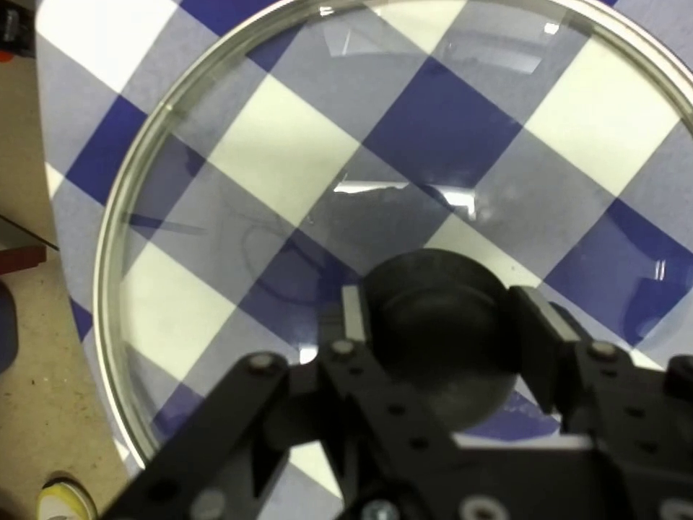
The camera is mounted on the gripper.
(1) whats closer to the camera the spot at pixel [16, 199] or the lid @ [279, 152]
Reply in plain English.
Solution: It's the lid @ [279, 152].
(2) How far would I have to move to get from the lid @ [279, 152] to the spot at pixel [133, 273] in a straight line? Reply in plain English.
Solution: roughly 7.9cm
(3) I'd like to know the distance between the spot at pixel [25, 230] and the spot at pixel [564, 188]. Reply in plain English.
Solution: approx 106.5cm
